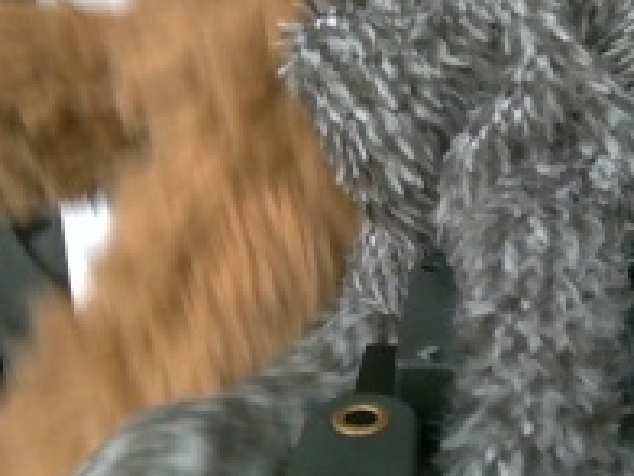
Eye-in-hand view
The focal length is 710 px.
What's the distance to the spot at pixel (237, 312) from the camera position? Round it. 14 centimetres
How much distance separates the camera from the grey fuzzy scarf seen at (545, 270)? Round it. 8 centimetres
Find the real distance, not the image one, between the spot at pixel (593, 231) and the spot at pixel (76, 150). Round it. 14 centimetres
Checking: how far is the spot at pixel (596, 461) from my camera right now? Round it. 6 centimetres
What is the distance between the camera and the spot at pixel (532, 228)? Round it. 8 centimetres
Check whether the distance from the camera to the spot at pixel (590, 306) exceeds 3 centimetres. yes
